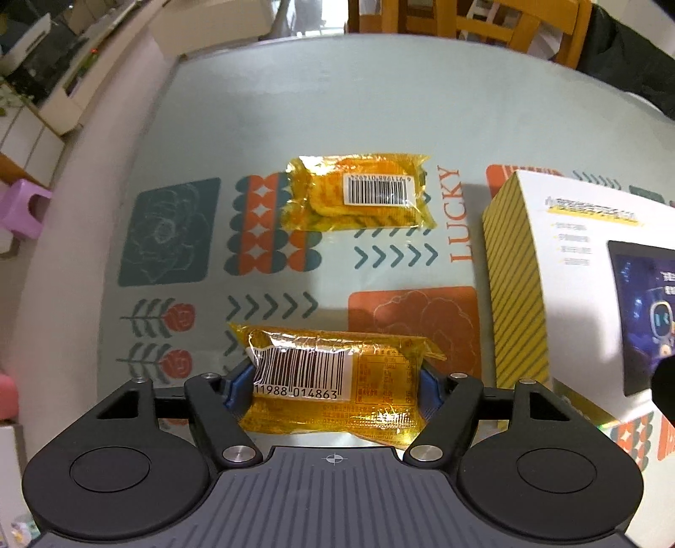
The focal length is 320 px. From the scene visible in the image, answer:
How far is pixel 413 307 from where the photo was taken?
0.744ft

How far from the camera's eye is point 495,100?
278mm

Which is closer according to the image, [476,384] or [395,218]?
[476,384]

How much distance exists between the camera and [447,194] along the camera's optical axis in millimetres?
249

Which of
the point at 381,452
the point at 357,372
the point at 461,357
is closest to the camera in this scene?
the point at 381,452

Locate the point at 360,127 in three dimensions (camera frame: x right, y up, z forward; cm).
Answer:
(2.5, 15.5, 27.2)

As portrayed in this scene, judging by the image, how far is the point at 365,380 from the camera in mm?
124

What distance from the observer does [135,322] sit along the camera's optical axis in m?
0.235

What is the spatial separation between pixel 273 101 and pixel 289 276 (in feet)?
0.653

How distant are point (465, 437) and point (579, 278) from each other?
0.151m

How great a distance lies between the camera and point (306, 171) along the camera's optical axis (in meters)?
0.229

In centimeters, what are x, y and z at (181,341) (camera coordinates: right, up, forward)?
(-12.1, -4.1, 22.9)

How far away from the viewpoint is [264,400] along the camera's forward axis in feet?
0.402

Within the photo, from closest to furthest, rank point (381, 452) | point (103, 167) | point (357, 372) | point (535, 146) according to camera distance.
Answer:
point (381, 452), point (357, 372), point (535, 146), point (103, 167)

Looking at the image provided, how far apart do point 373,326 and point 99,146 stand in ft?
6.259

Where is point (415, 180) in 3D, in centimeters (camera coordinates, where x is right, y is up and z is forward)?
(5.9, 7.9, 21.5)

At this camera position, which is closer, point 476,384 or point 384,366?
point 476,384

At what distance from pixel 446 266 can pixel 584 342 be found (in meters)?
0.120

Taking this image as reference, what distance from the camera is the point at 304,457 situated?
0.061 metres

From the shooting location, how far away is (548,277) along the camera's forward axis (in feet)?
0.508

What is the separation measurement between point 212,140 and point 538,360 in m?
0.335

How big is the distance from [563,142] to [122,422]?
42.6 cm

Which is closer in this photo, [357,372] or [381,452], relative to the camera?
[381,452]
